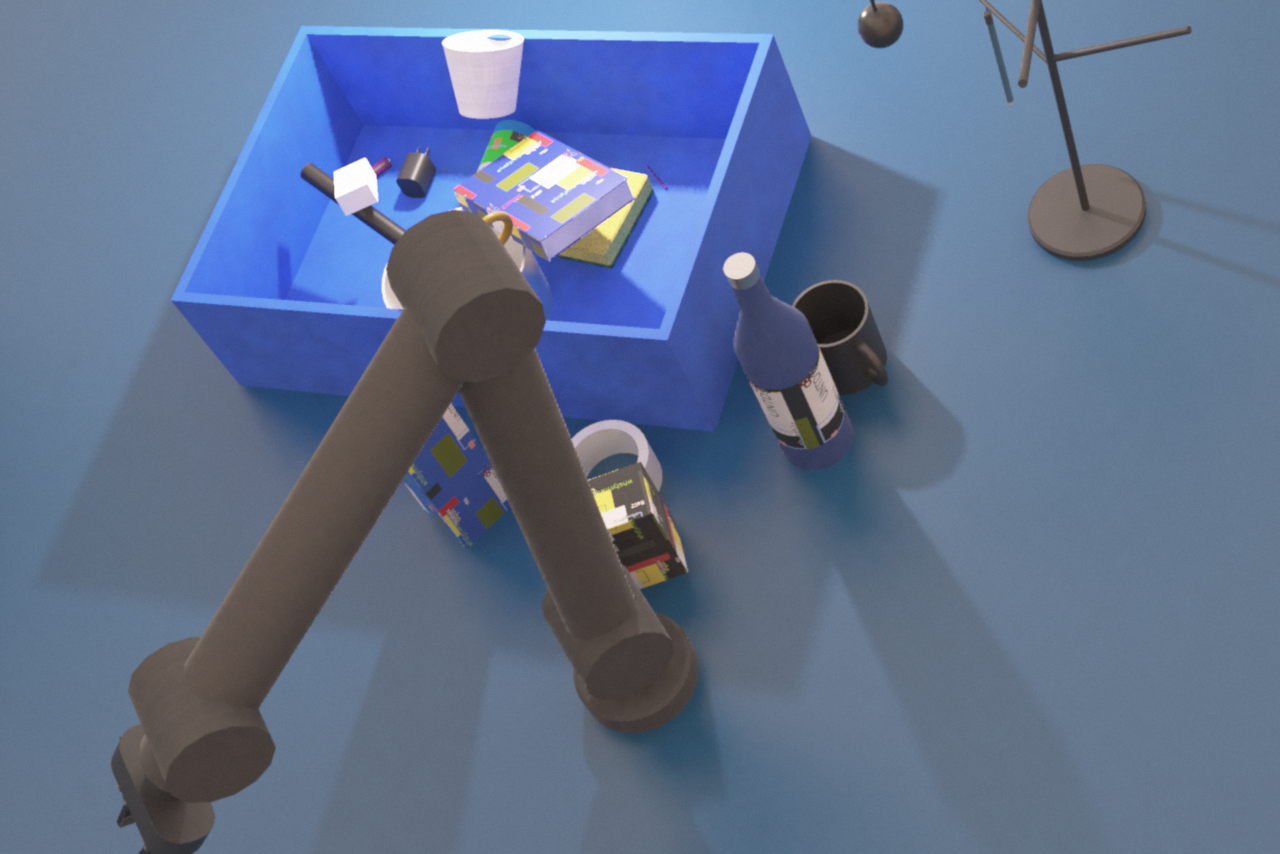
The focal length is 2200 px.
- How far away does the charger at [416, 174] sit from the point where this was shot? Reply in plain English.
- About 2.60 m from the camera.
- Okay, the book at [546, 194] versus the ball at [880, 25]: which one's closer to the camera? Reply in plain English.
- The ball is closest.
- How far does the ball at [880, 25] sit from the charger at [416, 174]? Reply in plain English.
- About 0.76 m.
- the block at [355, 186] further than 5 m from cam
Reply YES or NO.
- NO
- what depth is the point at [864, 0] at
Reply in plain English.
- Around 2.59 m.
